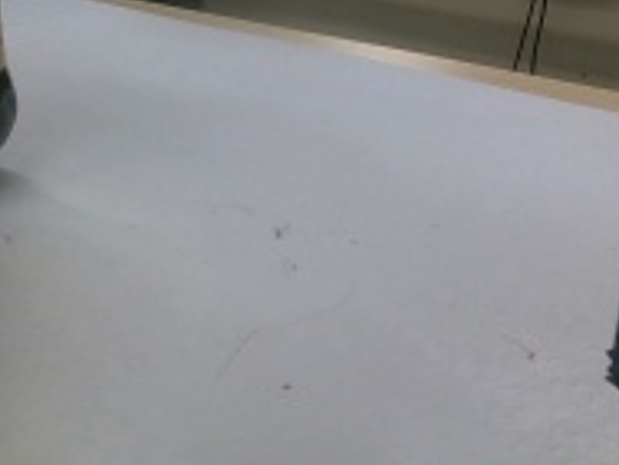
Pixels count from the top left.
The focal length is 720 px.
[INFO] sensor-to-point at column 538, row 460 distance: 19.5 centimeters
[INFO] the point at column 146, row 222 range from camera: 28.7 centimeters
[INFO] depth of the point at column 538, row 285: 26.6 centimeters
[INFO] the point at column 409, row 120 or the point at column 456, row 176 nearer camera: The point at column 456, row 176
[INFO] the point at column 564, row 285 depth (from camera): 26.7 centimeters
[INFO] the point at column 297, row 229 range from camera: 29.0 centimeters
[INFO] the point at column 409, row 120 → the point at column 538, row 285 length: 15.6 centimeters
